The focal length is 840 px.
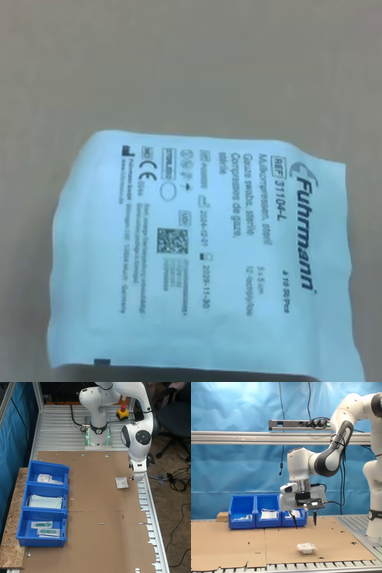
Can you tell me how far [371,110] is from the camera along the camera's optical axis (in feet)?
0.958

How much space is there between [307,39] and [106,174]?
110 millimetres

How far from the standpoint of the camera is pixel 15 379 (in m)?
0.227

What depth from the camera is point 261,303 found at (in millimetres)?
215

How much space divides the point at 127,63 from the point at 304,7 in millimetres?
72

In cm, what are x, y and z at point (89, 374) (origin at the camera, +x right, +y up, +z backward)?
(-2.8, -5.1, -23.1)

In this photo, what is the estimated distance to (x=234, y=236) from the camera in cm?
22.4

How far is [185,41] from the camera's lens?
296 mm

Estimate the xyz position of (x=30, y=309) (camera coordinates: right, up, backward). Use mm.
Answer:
(-46, -34, -238)

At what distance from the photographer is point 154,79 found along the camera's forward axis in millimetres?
286

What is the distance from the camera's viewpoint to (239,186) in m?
0.234

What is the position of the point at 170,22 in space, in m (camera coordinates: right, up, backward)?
(-0.007, 0.060, -0.300)

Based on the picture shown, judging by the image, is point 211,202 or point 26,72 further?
point 26,72

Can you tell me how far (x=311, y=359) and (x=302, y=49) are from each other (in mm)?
130

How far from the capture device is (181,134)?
0.276 m

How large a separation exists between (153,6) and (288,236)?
4.54 inches

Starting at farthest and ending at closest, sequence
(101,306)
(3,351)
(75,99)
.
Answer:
(75,99) → (3,351) → (101,306)

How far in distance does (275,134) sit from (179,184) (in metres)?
0.062

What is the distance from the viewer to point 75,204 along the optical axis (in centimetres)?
22.8

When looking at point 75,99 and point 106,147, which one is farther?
point 75,99

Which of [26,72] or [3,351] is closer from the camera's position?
[3,351]

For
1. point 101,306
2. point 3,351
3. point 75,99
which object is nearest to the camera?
point 101,306

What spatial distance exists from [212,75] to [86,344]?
12.0 centimetres
